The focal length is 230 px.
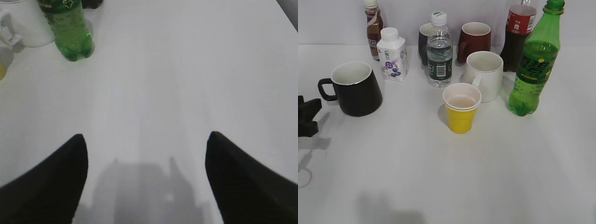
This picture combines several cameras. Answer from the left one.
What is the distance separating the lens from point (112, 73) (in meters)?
0.374

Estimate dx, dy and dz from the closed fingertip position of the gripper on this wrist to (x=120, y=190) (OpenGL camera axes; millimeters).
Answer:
(-34, -76, -149)

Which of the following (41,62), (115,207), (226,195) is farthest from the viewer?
(41,62)

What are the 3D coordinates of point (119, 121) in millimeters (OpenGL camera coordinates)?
(-43, -25, -322)

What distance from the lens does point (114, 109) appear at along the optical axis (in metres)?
0.332

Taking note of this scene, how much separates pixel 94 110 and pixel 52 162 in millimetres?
247

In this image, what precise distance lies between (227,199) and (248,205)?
19 mm

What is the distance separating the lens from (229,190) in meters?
0.092

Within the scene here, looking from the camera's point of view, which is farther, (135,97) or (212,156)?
(135,97)

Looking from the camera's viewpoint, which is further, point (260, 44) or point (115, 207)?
point (260, 44)

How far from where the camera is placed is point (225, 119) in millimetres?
320

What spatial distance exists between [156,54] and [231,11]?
0.192 metres

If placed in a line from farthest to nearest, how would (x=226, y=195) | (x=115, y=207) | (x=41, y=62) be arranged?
(x=41, y=62)
(x=115, y=207)
(x=226, y=195)

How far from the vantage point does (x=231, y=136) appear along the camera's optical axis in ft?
1.004

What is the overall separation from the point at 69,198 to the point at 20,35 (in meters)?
0.362

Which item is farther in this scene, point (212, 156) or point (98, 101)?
point (98, 101)

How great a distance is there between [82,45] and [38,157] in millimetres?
180

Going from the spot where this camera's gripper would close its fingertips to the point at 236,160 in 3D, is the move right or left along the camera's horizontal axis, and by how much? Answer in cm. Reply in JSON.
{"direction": "right", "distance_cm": 3.5}

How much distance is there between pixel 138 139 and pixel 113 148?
36mm

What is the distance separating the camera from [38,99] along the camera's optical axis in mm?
348

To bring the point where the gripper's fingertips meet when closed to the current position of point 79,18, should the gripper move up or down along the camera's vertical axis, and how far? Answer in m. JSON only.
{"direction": "up", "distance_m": 0.146}

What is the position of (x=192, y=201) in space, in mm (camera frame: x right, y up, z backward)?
(49, -111, -261)

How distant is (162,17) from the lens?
0.459 m

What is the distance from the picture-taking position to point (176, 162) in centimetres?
28.6

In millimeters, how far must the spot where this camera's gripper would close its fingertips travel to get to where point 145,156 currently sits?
176

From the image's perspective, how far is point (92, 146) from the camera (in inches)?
11.83

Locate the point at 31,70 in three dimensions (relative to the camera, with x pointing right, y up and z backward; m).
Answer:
(-0.197, 0.055, -0.382)
